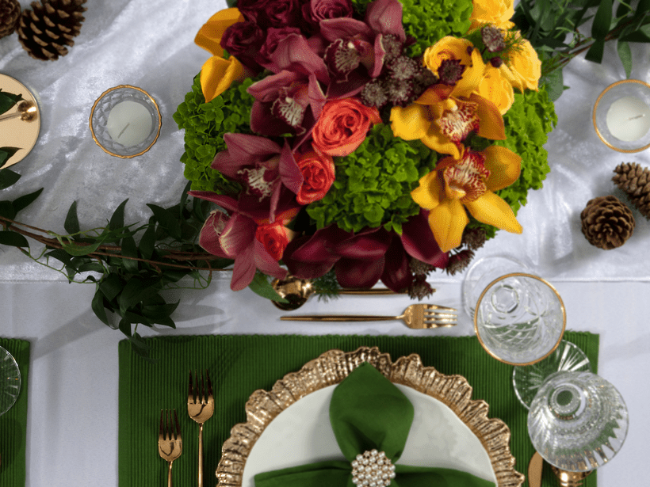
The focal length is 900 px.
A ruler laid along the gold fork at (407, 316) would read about 19.0 centimetres.
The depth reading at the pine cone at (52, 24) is 97.4 centimetres.
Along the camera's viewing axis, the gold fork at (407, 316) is 98.9 centimetres out.
